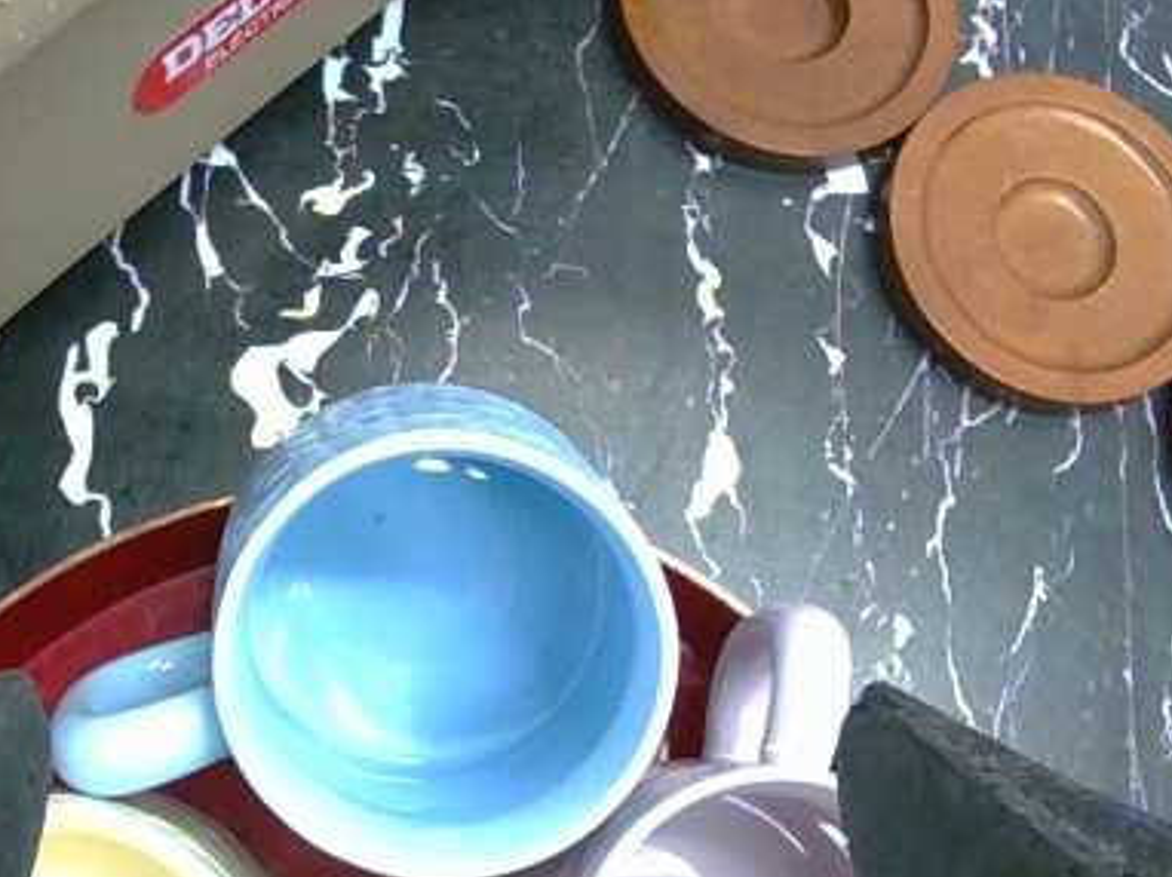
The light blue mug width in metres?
0.092

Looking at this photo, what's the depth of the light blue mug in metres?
0.324

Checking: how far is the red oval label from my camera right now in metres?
0.318

